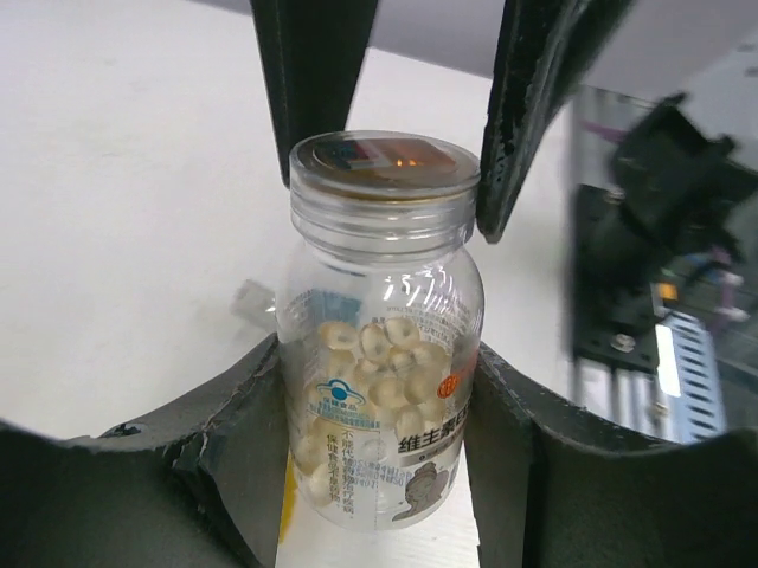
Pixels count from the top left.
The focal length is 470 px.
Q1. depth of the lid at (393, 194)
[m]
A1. Approximately 0.078 meters.

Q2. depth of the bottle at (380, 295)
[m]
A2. Approximately 0.087 meters.

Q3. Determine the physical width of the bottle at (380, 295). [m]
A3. Probably around 0.046 meters.

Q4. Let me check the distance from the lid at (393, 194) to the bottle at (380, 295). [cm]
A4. It's about 2.0 centimeters.

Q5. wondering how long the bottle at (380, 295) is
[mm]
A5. About 97 millimeters, I think.

